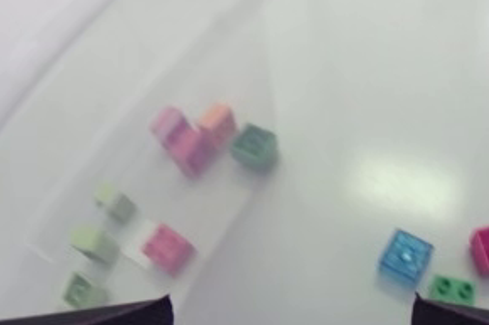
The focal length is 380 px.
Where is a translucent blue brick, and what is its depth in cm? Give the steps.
Location: (405, 256)
Edge pixels: (387, 249), (425, 268)
Apparent size = √((425 - 387)² + (268 - 249)²) = 42 px
Physical size ≈ 3.1 cm
Distance from the camera = focal length · physical size / apparent size = 380 · 3.1 / 42 = 28.0 cm
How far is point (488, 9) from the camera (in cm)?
42.1
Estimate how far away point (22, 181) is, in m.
0.371
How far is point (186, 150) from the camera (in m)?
0.219
